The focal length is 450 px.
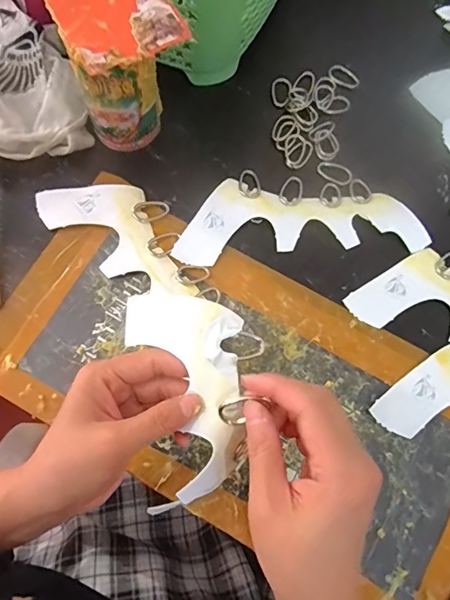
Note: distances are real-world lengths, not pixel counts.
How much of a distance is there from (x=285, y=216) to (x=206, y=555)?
343 mm

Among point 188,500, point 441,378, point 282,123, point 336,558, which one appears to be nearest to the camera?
point 336,558

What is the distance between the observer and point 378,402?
0.361 metres

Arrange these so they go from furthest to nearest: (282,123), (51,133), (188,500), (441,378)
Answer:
(282,123)
(51,133)
(441,378)
(188,500)

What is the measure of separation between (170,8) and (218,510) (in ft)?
1.218

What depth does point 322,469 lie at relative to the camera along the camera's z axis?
215 mm

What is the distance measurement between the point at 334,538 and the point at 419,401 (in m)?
0.188

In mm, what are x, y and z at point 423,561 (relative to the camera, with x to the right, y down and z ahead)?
(149, 196, 324)

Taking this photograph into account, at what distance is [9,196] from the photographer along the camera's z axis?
0.427 m

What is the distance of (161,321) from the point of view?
0.297 metres

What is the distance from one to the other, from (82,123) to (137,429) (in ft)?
1.011

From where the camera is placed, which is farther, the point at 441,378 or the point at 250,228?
the point at 250,228

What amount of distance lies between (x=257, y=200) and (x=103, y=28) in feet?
0.591

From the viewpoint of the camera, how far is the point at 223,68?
1.518ft

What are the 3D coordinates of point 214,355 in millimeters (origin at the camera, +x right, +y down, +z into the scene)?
(-7, 35, 273)

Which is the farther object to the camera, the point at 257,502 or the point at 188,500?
the point at 188,500

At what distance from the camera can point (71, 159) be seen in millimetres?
434

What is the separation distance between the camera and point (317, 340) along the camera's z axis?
382mm

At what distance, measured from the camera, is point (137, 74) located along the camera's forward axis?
14.45 inches

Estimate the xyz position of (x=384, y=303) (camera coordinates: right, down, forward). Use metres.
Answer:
(0.139, 0.005, 0.396)

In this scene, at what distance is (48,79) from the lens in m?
0.421

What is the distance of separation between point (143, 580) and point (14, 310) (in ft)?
0.862

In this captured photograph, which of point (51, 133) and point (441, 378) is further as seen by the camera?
point (51, 133)
